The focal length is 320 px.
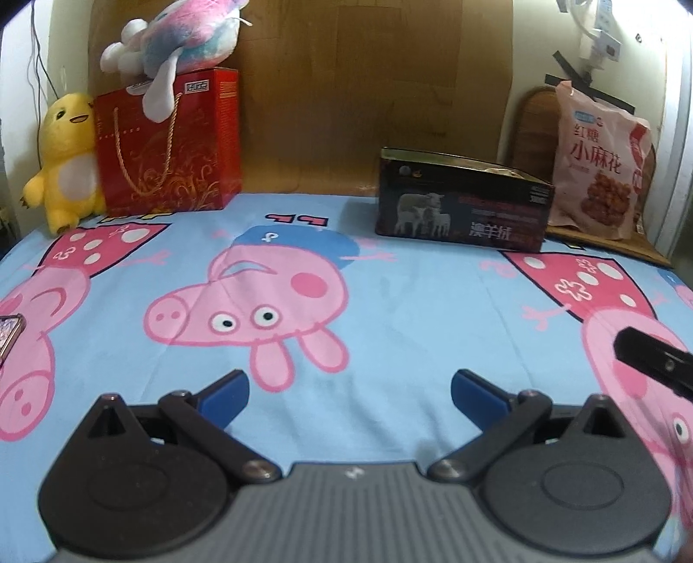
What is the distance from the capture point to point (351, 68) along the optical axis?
0.368 metres

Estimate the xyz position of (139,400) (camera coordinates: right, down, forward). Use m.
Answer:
(-0.121, 0.058, 0.146)

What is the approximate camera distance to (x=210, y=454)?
6.2 centimetres

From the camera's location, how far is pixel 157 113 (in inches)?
10.67

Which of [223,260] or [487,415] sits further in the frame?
[223,260]

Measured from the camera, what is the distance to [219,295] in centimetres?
22.7

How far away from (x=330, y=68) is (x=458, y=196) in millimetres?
269

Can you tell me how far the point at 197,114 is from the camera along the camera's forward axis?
311 mm

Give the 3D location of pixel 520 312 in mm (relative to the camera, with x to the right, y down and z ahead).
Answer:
(129, 12, 228)

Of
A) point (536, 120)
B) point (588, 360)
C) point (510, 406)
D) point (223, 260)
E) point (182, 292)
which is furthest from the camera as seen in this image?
point (536, 120)

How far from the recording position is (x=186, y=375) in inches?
6.47

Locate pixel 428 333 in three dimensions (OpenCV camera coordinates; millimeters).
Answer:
(48, 24, 205)

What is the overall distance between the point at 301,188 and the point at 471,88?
0.302 metres

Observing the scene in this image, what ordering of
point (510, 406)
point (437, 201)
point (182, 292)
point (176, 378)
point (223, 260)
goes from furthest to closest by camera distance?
point (437, 201) → point (223, 260) → point (182, 292) → point (176, 378) → point (510, 406)

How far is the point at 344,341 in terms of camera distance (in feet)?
0.645

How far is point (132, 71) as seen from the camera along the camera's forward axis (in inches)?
10.18

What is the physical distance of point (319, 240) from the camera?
0.308 m

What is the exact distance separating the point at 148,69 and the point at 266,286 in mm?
317

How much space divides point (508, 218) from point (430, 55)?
262mm

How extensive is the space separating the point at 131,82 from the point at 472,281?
0.484m

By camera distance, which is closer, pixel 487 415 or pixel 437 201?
pixel 487 415

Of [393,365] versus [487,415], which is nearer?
[487,415]

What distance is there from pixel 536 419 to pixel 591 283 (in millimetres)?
287
